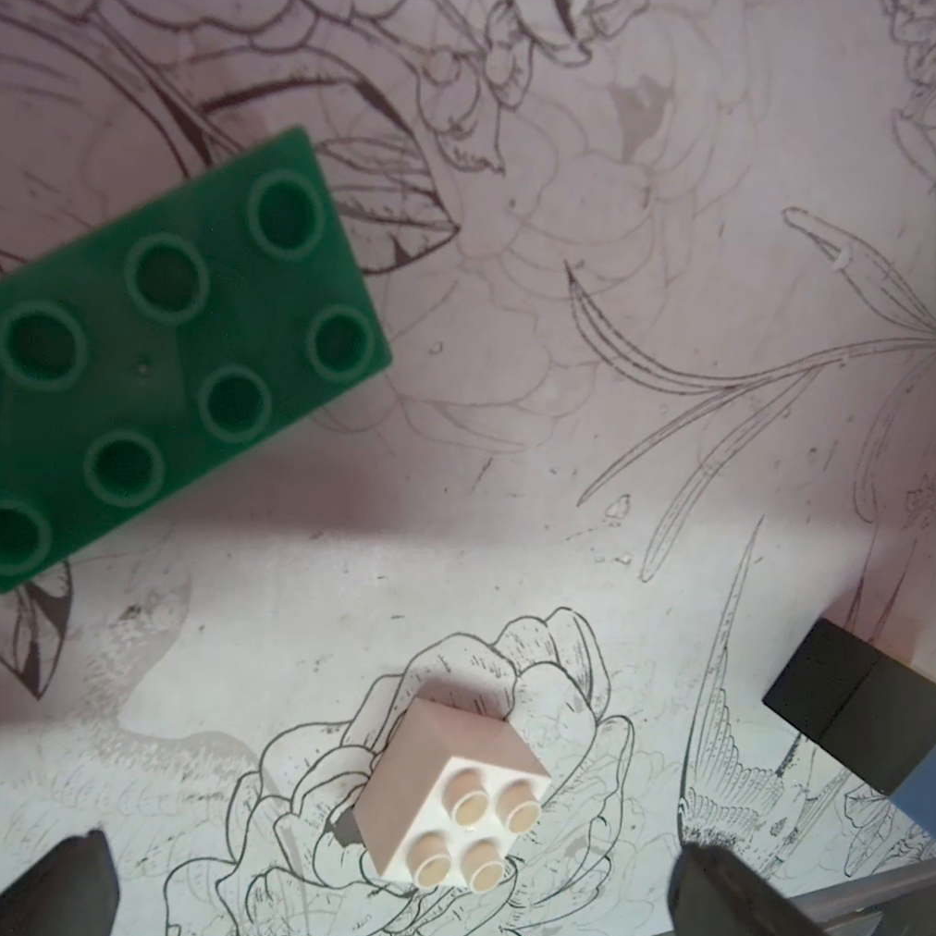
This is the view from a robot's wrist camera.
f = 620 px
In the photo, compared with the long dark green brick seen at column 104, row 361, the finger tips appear lower.
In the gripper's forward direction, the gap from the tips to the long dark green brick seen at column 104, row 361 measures 1.4 centimeters.
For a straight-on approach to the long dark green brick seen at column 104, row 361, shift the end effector 3.6 centimeters to the left and 7.1 centimeters up.
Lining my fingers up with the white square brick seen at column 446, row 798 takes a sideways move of 1.0 centimeters to the right.
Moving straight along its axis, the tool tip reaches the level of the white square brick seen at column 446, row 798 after 3.0 centimeters.
